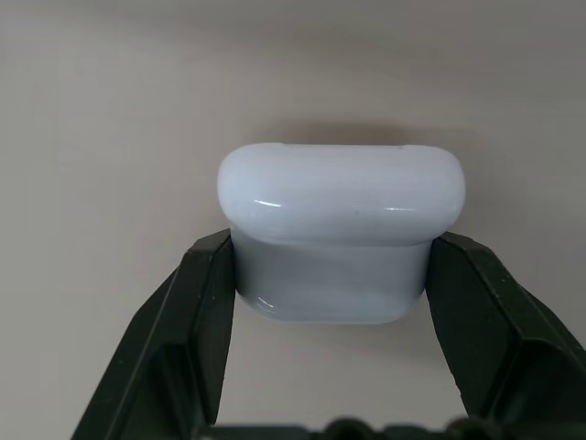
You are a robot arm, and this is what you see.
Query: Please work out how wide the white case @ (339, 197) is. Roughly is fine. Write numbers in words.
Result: Two inches
